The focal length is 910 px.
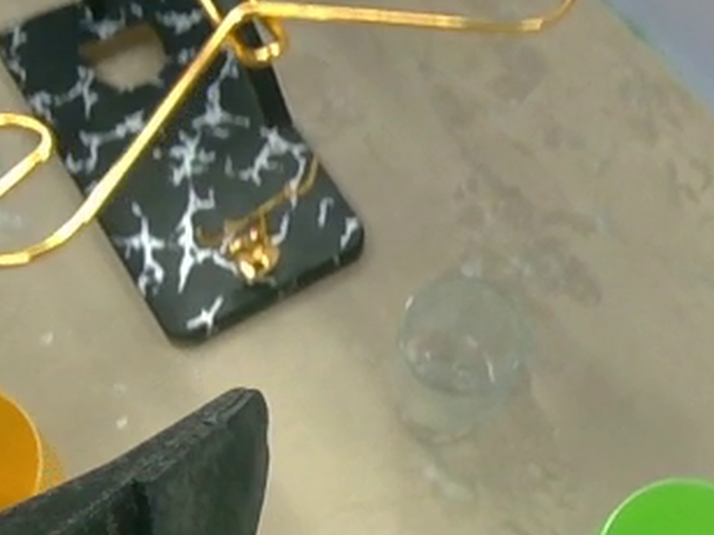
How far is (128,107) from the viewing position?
0.637 metres

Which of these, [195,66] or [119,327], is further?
[119,327]

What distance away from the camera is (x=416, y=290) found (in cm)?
60.2

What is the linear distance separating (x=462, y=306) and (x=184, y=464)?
1.611 feet

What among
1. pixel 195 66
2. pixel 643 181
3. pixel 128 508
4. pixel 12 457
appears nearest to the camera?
pixel 128 508

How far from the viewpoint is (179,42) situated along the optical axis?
2.173ft

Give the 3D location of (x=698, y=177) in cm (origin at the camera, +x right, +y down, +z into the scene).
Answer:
(25.4, -6.8, 64.9)

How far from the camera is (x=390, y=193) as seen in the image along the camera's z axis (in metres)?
0.636

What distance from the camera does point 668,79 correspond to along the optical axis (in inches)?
27.07

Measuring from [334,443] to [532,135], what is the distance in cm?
26.8

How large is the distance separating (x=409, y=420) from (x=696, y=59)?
0.367 metres

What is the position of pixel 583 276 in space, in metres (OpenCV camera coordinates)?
(0.155, 0.006, 0.612)

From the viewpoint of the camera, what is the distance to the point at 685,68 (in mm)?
690

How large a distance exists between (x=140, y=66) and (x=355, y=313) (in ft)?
0.750

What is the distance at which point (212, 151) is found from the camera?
0.624 meters

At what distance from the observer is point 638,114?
672mm

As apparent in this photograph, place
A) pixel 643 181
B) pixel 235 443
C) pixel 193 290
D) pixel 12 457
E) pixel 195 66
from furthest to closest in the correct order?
pixel 643 181 > pixel 193 290 > pixel 12 457 > pixel 195 66 > pixel 235 443

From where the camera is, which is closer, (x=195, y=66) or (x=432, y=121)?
(x=195, y=66)

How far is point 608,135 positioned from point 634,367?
183mm

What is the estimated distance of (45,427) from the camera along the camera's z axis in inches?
22.21

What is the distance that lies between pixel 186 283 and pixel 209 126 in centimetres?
11.5

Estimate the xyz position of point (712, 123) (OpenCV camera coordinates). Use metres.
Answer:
(0.273, -0.112, 0.671)

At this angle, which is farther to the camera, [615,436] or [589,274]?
[589,274]
